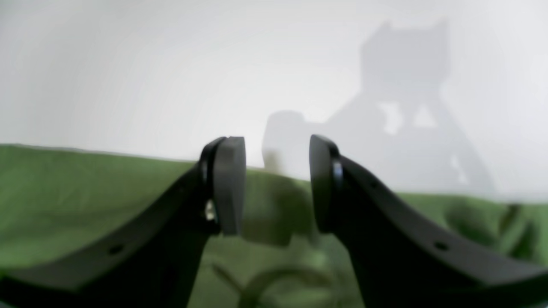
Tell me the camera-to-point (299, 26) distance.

About 14.5 centimetres.

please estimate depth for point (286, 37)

About 14.8 centimetres.

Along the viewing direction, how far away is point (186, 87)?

About 17.1 centimetres.

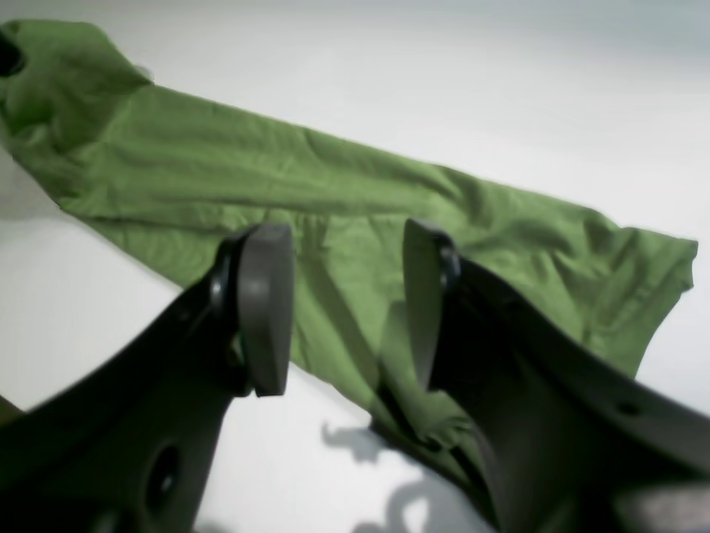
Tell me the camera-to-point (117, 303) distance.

About 33.2 centimetres.

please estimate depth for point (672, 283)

About 27.8 centimetres.

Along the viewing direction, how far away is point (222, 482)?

About 27.3 centimetres.

